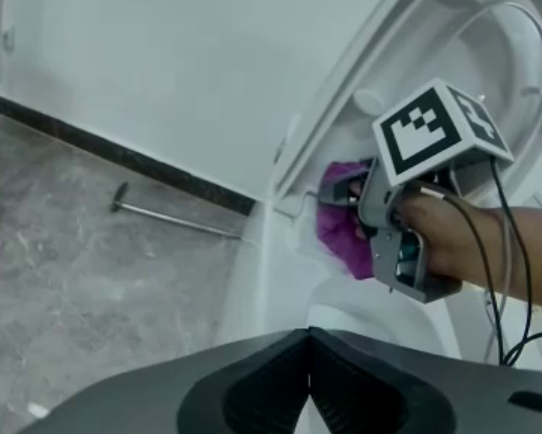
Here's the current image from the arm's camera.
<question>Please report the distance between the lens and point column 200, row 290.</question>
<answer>Roughly 681 mm from the viewpoint.</answer>
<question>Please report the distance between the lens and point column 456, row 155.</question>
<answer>Roughly 114 mm from the viewpoint.</answer>
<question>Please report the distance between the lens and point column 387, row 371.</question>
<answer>Roughly 62 mm from the viewpoint.</answer>
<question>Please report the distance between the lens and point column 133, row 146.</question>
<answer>Roughly 799 mm from the viewpoint.</answer>
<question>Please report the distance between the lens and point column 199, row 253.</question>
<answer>Roughly 761 mm from the viewpoint.</answer>
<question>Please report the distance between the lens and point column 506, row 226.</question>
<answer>Roughly 117 mm from the viewpoint.</answer>
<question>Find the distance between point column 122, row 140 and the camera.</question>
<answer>Somewhere near 786 mm.</answer>
